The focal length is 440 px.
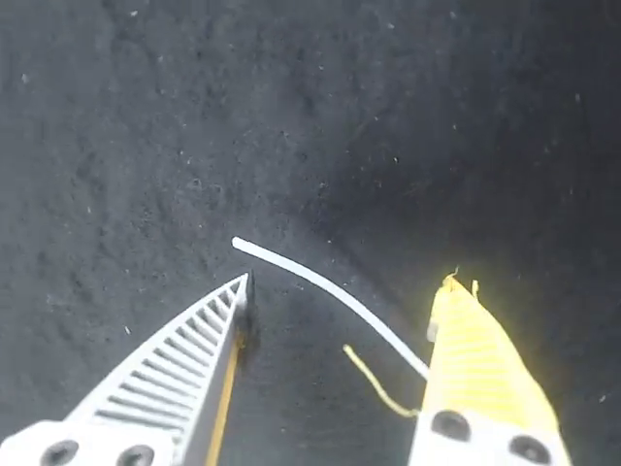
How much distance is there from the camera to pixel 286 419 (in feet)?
0.62

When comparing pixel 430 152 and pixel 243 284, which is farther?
pixel 430 152

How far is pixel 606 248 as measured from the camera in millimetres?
153

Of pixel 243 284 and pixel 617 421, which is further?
pixel 617 421

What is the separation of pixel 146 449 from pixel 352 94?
123 mm

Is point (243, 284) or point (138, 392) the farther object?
point (243, 284)

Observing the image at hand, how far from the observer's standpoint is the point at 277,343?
18.0 centimetres

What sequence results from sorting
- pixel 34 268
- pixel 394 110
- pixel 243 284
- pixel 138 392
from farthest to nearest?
pixel 34 268, pixel 394 110, pixel 243 284, pixel 138 392

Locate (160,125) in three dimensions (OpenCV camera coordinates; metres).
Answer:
(-0.053, -0.038, 0.166)

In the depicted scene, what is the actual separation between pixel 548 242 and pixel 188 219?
13.2 centimetres

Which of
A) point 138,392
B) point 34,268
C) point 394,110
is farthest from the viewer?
point 34,268

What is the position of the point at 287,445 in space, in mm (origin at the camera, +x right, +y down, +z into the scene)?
(-6, 94, 191)

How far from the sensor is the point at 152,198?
0.570ft

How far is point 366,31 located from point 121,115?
0.09 m

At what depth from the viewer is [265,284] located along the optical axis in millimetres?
175

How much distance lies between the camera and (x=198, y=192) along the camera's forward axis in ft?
0.56

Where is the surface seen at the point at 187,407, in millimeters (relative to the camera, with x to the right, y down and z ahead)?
(-22, 35, 85)

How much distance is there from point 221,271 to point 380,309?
0.06 m

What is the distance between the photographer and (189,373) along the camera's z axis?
3.69 inches

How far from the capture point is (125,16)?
0.520 feet

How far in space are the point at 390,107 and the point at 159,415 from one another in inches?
4.66

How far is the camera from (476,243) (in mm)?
159

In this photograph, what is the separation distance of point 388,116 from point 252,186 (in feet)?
0.18
